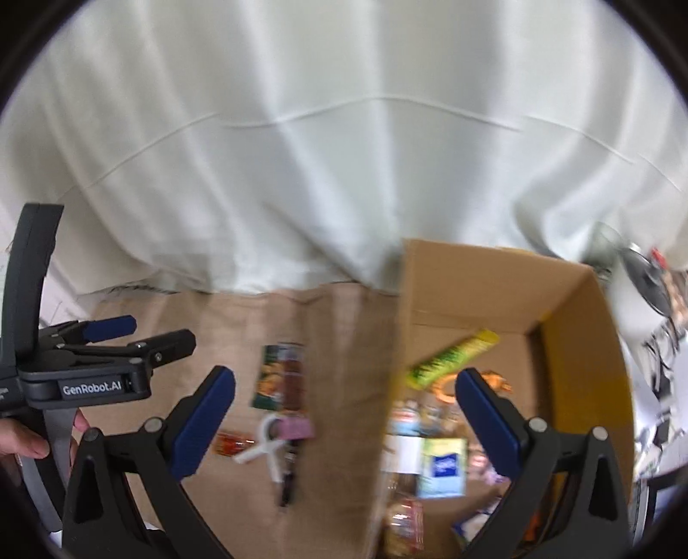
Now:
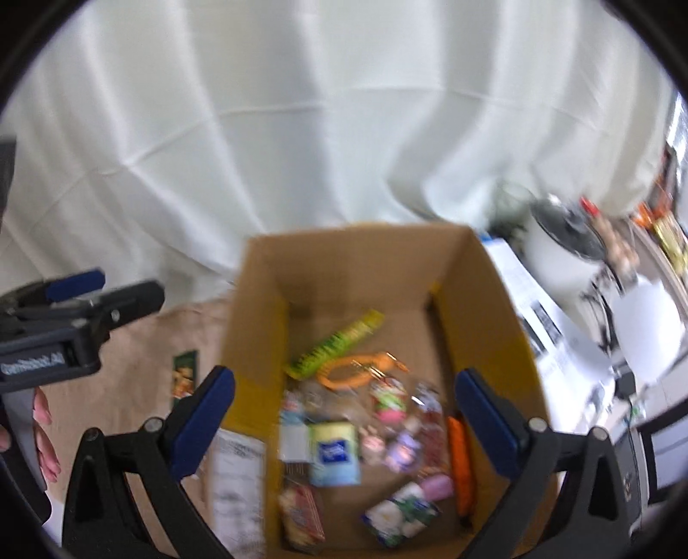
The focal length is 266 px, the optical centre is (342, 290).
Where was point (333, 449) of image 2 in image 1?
[445, 463]
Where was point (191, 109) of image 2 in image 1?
[363, 82]
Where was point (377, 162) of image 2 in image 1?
[516, 187]
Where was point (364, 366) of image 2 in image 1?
hidden
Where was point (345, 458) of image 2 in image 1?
[454, 471]
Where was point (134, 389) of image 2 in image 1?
[206, 374]
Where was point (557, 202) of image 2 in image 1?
[638, 251]
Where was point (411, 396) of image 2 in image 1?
hidden
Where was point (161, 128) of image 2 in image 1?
[323, 93]
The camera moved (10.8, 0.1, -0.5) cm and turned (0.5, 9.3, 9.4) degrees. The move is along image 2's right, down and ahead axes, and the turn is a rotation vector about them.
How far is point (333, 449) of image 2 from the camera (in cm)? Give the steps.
Match in image 1: (445, 463)
Lens distortion: too large to triangulate
Depth ~ 24.2 cm
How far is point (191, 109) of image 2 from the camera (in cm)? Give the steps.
Match in image 1: (363, 82)
Lens distortion: too large to triangulate
Depth ~ 18.2 cm
